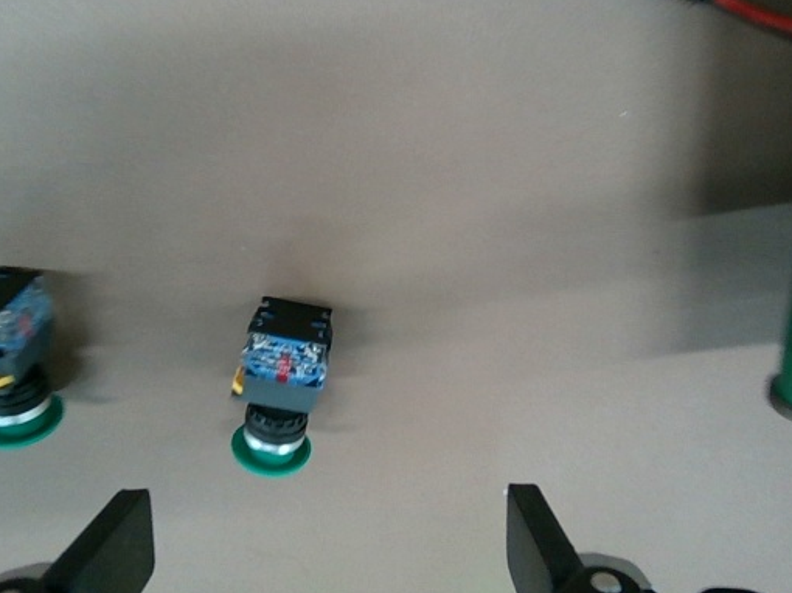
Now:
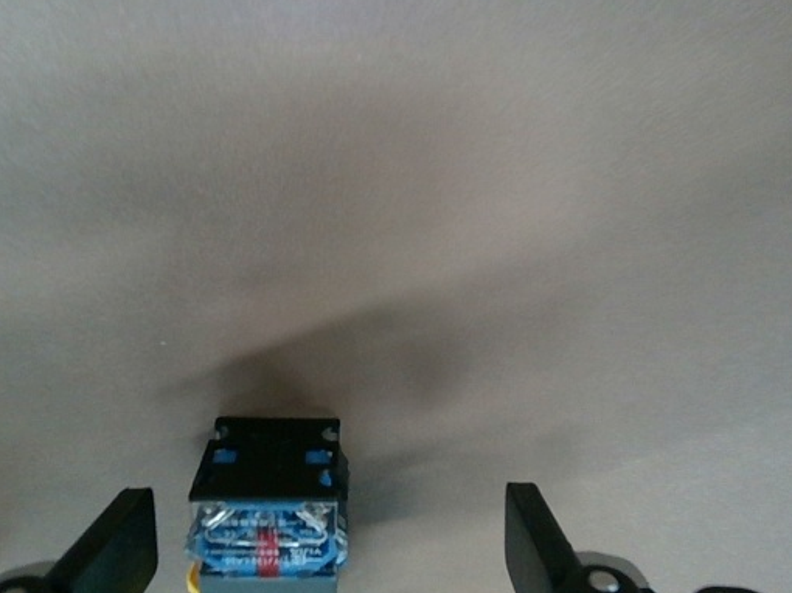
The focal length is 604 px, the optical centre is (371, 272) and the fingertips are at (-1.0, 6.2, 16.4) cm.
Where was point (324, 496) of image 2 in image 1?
[319, 342]
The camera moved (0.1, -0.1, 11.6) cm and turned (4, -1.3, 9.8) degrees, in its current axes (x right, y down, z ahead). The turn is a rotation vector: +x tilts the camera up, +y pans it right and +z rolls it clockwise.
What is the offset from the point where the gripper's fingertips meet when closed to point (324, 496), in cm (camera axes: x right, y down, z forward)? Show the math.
Same point in image 1: (319, 342)
Lens distortion: small
With the camera's turn undone = (319, 342) rotated by (-4, 1.3, -9.8) degrees = (349, 392)
Parallax in y = 392 - 496 = -104 px
Pixels from centre = 392 - 272 = 120 px
Depth = (focal length × move down - pixels from centre × move ahead) / parallax = (604 × (-0.1) - 120 × 11.6) / (-104) = (-60.4 - 1392) / (-104) = -1452.4 / (-104) = 14.0 cm
Right of the camera = (x - centre x) × depth / focal length = (324 - 371) × 14.0 / 604 = -1.1 cm
Down from the camera = (y - centre y) × depth / focal length = (496 - 272) × 14.0 / 604 = 5.2 cm
From the fingertips = (right, down, depth) - fingertips = (-1.1, 5.2, 14.0) - (-1.0, 6.2, 16.4) = (-0.1, -1.0, -2.4) cm
If I closed now, would that point be between the fingertips? maybe
